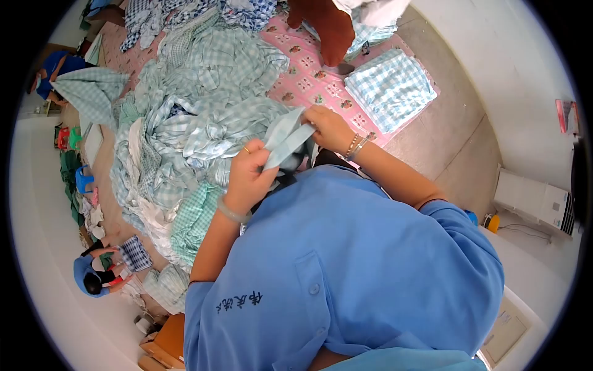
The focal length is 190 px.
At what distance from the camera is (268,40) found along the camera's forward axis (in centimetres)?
114.1

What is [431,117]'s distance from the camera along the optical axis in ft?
4.776

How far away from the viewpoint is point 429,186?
31.3 centimetres

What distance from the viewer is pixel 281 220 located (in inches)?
10.26

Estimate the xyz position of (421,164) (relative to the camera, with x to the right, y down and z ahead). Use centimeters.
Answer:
(114.0, -20.1, 149.3)

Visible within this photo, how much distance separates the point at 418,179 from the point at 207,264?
0.423 meters

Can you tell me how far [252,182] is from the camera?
0.269 m

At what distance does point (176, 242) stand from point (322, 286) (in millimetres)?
1127

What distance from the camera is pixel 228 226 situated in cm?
29.0

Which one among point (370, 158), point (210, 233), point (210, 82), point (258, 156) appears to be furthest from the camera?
point (210, 82)

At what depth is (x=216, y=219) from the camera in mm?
296

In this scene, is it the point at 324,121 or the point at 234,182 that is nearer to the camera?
the point at 234,182

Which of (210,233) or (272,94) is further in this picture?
(272,94)

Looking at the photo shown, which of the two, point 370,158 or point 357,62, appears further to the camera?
point 357,62

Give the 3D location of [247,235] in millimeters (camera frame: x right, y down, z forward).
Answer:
(-76, 74, 270)

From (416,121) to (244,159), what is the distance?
1805 millimetres

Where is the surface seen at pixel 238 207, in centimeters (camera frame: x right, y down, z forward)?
(-9.5, 3.4, 28.7)

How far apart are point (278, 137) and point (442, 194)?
6.077 ft

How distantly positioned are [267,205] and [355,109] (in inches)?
45.55

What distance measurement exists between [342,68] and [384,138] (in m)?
0.600

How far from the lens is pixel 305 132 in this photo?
0.349m

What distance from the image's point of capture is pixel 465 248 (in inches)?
5.13

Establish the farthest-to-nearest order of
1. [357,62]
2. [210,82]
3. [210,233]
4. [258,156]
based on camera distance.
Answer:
[357,62], [210,82], [210,233], [258,156]
